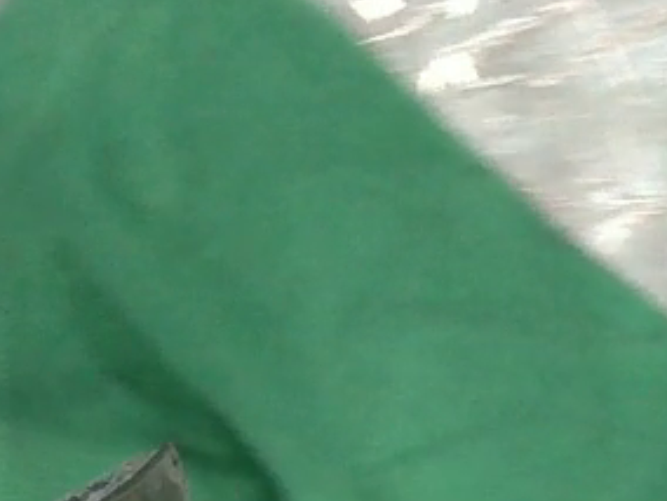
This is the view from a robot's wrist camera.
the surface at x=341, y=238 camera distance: 25.7 centimeters
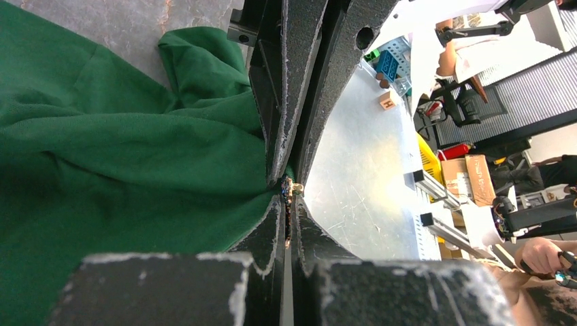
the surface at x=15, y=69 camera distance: 21.2 centimeters
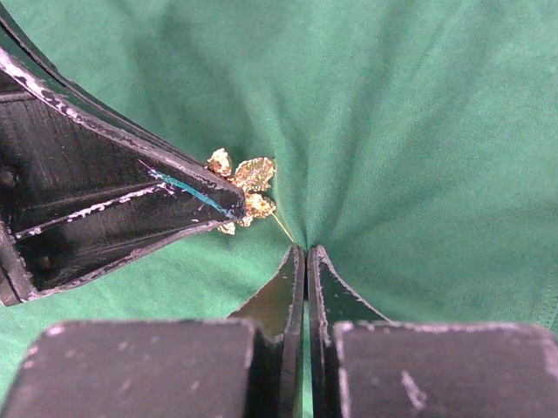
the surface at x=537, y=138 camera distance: 15.5 centimeters
